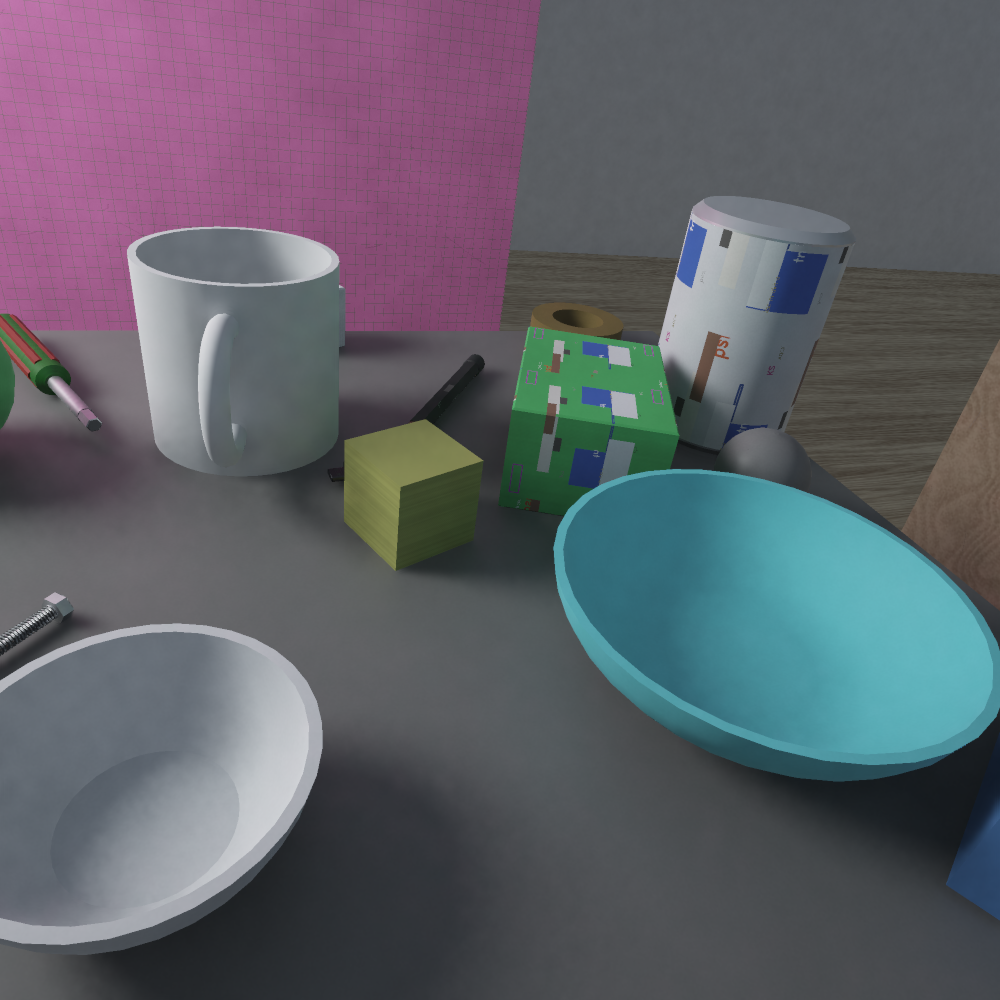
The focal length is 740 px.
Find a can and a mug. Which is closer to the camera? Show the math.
Can: at (747, 314), depth ~ 33.1 cm
Mug: at (264, 353), depth ~ 28.0 cm
Depths: 28.0 < 33.1
Answer: mug
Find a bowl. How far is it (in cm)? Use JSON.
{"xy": [145, 782], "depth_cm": 18.2}
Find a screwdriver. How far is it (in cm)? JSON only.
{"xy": [43, 367], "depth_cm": 33.2}
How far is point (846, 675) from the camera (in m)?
0.244
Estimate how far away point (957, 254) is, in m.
4.239
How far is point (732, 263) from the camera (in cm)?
32.5
